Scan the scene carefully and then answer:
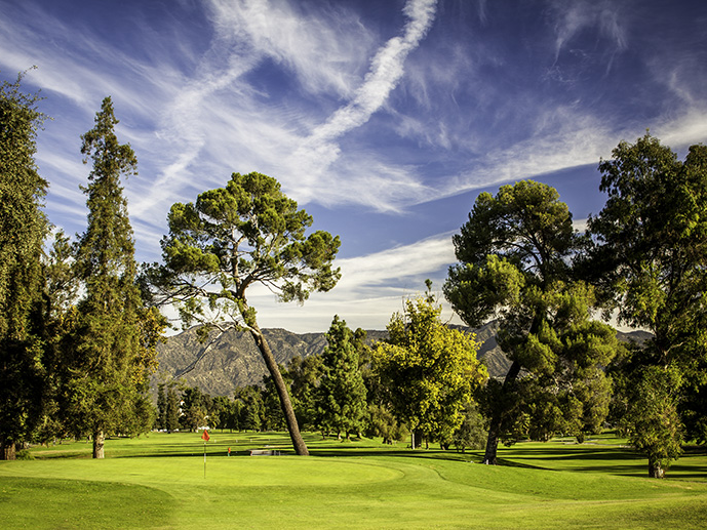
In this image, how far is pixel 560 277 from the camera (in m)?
30.4

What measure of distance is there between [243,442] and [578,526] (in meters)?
63.1

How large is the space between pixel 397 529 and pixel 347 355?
153 ft

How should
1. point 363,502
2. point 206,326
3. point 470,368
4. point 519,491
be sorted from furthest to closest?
1. point 206,326
2. point 470,368
3. point 519,491
4. point 363,502

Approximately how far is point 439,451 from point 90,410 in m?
27.2

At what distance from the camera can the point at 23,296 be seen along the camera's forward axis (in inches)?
1180

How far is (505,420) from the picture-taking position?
2963 centimetres

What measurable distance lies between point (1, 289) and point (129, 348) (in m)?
10.7

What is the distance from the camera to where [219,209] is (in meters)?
30.7

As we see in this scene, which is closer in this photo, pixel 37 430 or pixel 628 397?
pixel 628 397

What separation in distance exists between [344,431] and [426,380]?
3597 centimetres

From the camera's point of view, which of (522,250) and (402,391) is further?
(522,250)

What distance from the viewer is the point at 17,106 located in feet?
70.1

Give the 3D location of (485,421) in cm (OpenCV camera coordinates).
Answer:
(1318, 1560, 5089)

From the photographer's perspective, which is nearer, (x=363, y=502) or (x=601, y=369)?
(x=363, y=502)

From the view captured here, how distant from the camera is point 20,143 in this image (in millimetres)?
21006

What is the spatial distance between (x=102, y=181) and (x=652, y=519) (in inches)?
1272

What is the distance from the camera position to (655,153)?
27.4 metres

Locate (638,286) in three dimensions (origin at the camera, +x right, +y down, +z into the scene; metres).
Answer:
(14.84, 1.12, 26.33)

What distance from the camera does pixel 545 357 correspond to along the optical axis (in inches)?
1062

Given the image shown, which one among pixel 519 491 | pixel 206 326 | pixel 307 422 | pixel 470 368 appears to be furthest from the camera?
pixel 307 422

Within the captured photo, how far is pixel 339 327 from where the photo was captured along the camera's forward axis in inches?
2326

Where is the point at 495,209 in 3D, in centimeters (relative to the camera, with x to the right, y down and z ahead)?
(879, -343, 3171)
